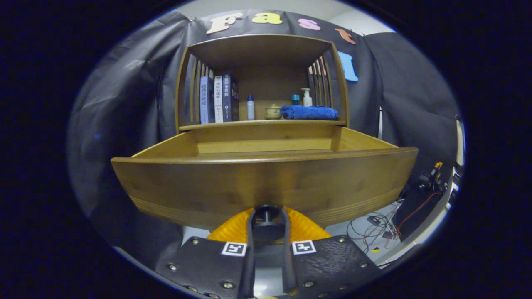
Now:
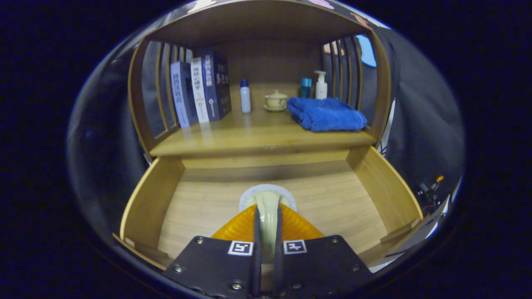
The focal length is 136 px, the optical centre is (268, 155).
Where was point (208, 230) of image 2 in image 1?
hidden
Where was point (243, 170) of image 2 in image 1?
[246, 152]
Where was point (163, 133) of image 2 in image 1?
[189, 121]
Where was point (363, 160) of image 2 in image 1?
[341, 139]
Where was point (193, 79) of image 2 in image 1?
[215, 91]
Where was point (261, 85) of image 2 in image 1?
[262, 102]
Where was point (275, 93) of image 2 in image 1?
[272, 105]
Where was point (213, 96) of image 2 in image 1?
[228, 103]
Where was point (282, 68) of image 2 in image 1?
[278, 89]
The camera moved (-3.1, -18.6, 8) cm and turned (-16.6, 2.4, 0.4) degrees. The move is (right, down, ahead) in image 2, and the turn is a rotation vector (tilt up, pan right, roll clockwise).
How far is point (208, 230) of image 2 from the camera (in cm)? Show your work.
In image 1: hidden, so can't triangulate
Depth ≈ 19.9 cm
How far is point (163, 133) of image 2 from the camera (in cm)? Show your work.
In image 1: (189, 121)
Lens distortion: too large to triangulate
Depth ≈ 27.8 cm
